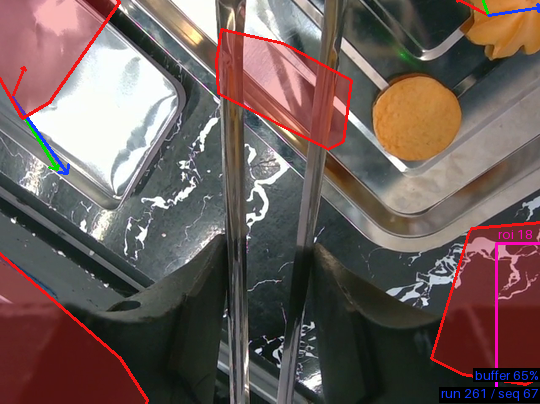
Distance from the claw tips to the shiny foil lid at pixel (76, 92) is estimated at 17 centimeters.
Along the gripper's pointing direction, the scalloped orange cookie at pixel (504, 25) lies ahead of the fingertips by 7 centimeters.
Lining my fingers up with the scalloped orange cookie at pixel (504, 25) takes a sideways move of 10 centimeters right.
